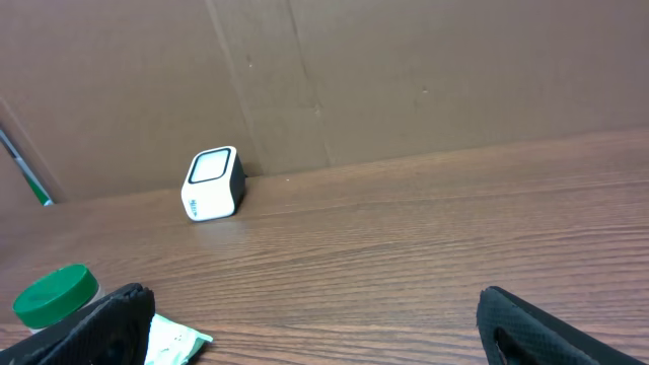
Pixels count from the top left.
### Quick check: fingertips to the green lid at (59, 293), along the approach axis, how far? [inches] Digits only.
6.7

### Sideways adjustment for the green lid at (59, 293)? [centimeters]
left 25.8

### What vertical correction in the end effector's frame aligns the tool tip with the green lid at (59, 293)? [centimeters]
down 16.2

